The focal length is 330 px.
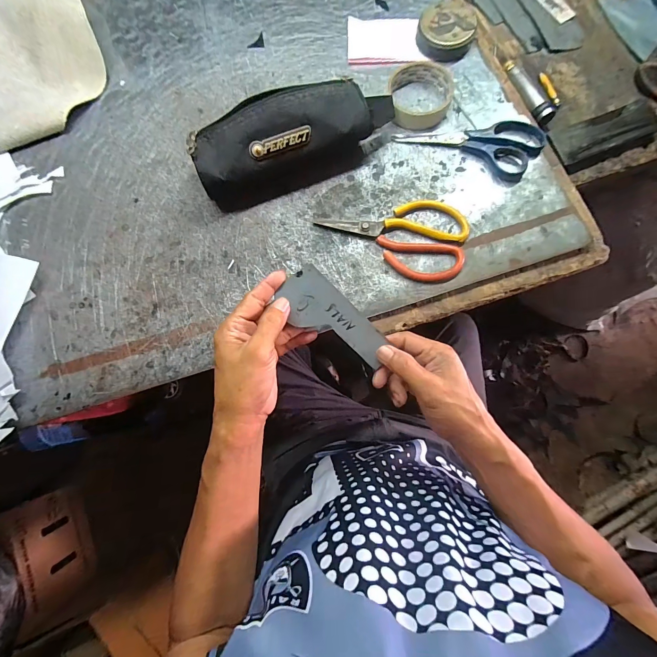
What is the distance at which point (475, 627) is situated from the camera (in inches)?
7.22

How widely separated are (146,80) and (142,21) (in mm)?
109

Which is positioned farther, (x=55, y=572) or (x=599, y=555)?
(x=55, y=572)

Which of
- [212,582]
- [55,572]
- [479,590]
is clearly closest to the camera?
[479,590]

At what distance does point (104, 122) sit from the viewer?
0.456 meters

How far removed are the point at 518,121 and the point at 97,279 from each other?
1.886 feet

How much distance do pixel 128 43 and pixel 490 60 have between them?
52.5cm

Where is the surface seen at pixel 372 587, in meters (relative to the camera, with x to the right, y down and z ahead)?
(0.029, 0.168, 0.212)

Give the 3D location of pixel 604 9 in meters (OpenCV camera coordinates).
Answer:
(0.408, -0.471, 0.480)

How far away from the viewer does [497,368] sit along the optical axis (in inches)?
48.10

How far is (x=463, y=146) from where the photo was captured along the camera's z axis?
1.362 feet

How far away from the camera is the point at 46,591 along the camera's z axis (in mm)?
987

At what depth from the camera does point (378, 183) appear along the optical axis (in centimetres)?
42.0

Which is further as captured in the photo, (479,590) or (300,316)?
(300,316)

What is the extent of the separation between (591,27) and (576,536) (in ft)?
2.228

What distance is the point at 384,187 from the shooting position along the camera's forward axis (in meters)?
0.419

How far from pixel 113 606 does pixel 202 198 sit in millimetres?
1133

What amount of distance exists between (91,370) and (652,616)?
58.5 centimetres

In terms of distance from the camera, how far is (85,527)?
3.838 ft

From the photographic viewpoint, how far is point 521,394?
3.982ft

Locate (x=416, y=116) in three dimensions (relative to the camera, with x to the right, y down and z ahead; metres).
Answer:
(0.114, -0.275, 0.422)

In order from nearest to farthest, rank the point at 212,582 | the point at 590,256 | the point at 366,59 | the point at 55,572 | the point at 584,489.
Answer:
the point at 212,582 < the point at 590,256 < the point at 366,59 < the point at 55,572 < the point at 584,489
